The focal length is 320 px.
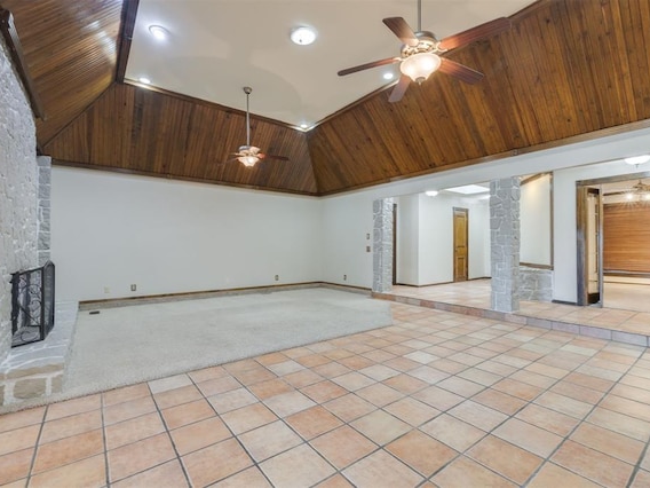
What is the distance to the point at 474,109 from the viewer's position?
4.69 metres

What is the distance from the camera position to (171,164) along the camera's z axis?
662cm

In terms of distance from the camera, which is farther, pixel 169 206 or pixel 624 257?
pixel 624 257

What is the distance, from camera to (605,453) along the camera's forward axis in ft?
6.16

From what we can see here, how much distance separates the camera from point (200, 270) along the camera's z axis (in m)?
7.19

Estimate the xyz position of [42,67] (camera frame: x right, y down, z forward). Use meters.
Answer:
(-2.75, -1.73, 3.25)

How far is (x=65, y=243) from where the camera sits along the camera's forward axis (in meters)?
5.83

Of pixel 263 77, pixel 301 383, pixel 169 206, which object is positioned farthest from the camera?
pixel 169 206

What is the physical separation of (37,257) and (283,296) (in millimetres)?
4339

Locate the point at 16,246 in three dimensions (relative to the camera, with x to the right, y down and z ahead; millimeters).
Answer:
(-2919, 27, 3154)

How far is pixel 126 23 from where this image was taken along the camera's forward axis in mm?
3614

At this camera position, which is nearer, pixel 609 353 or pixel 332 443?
pixel 332 443

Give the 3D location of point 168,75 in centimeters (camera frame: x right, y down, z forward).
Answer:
(-226, -246, 476)

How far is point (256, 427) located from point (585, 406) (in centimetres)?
250

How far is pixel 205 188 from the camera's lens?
23.8 feet

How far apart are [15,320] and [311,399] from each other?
9.50 ft

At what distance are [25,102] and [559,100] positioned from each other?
6192 millimetres

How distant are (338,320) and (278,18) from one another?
13.3ft

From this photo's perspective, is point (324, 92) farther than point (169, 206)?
No

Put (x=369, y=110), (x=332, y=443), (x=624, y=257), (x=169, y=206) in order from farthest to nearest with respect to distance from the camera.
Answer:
(x=624, y=257) > (x=169, y=206) > (x=369, y=110) > (x=332, y=443)

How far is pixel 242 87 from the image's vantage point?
16.7 ft

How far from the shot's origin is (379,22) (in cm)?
353

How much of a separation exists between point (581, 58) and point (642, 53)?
0.52 meters
